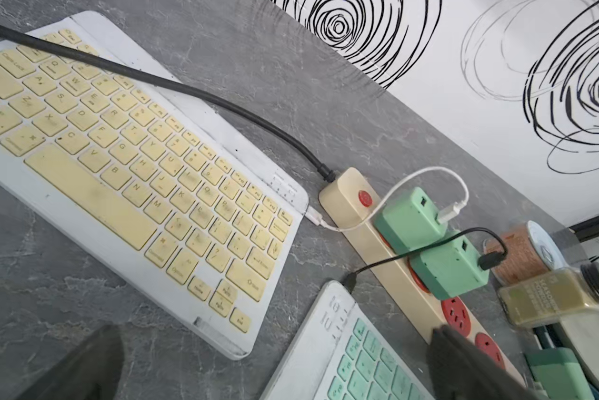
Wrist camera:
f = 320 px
**Turn the image upside down: which of the cream power strip or the bottle at x=561, y=292 would now appear lower?
A: the bottle B: the cream power strip**
B

**Suppose a robot drags the green charger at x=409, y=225 a little to the right. Relative to the image, is that away from the centre or toward the centre?
A: toward the centre B: away from the centre**
B

**To put a marker next to the bottle at x=561, y=292 on the side nearest the cream power strip, should it go on the right or left of the bottle at x=561, y=292 in the photo?
A: left B: right**
A

**Tapping the green charger on its left edge sends it which way, toward the centre or away from the centre of the image?
A: toward the centre B: away from the centre**
B

